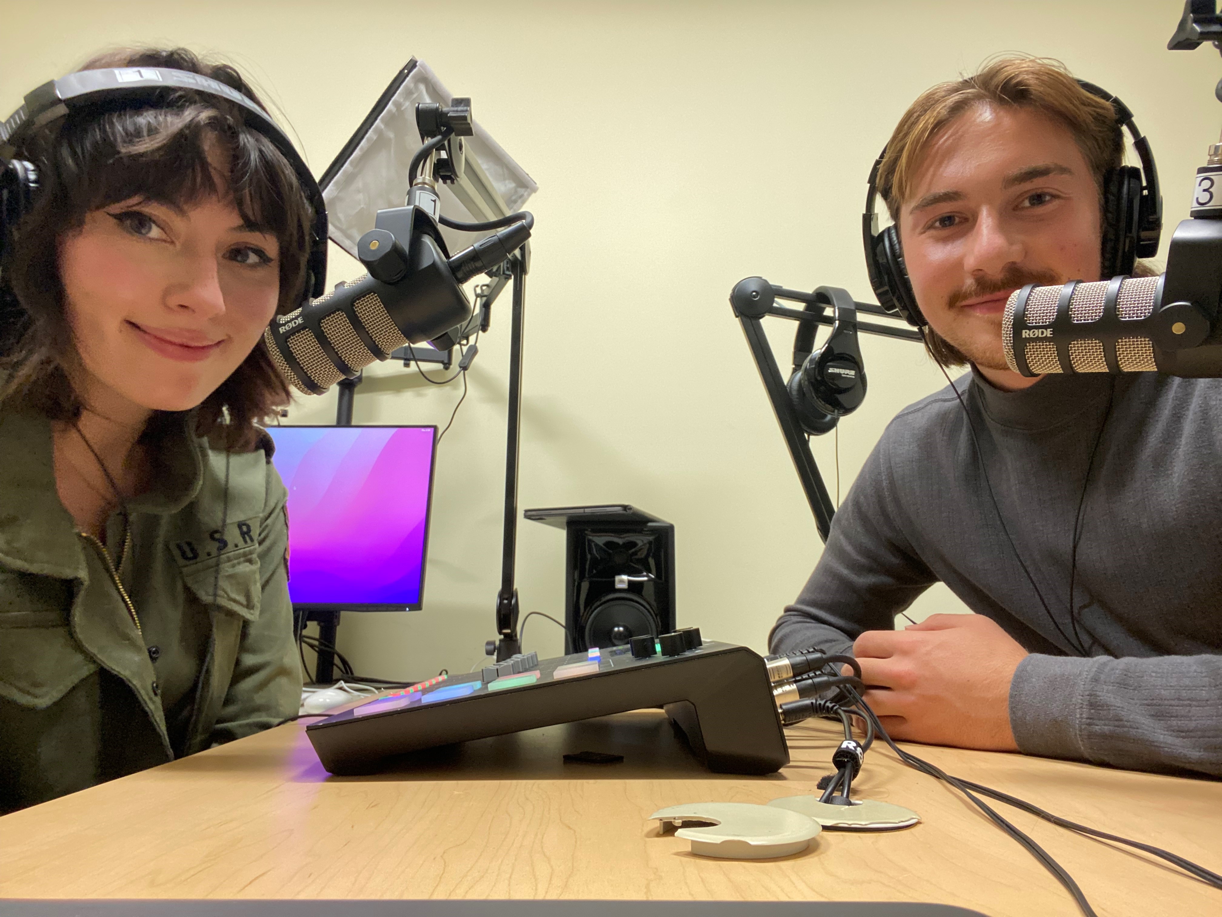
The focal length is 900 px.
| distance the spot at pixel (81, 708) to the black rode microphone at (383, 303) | 15.2 in |
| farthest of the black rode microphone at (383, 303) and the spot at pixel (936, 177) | the spot at pixel (936, 177) |
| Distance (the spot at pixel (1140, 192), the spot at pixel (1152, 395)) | 6.7 in |
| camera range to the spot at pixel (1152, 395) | 27.7 in |
